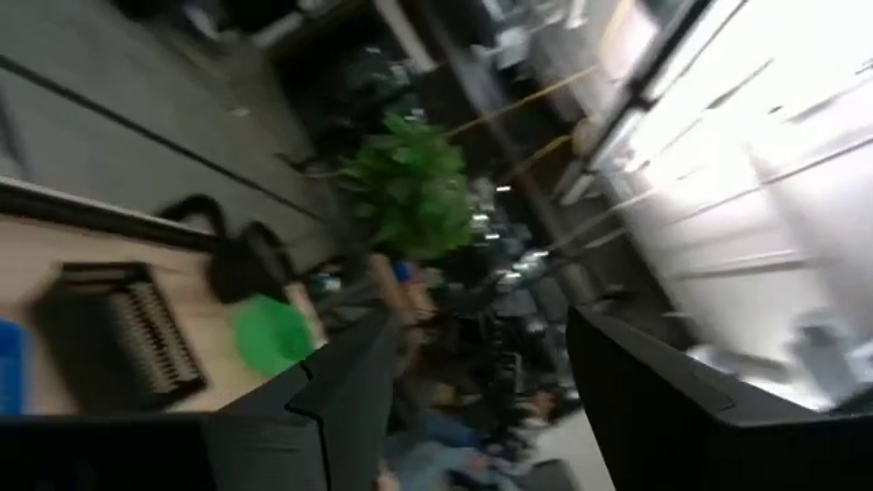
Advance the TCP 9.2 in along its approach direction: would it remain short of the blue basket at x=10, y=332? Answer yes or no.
No.
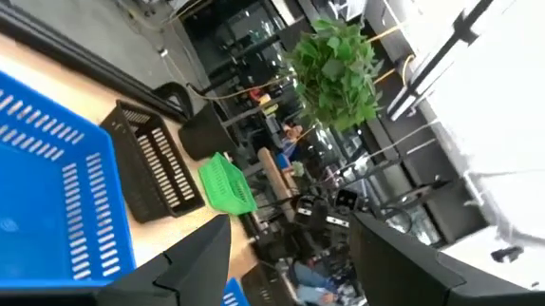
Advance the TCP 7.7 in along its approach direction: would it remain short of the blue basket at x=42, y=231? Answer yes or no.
No.
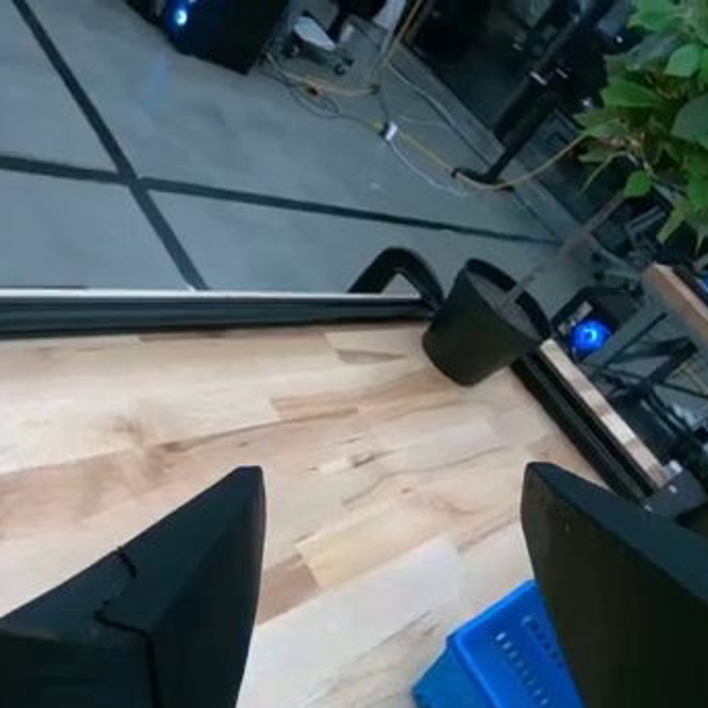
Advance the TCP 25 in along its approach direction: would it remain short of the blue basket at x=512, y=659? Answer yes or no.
No.
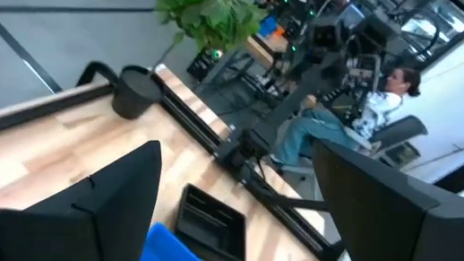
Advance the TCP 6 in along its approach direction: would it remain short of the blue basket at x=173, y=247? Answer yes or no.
Yes.
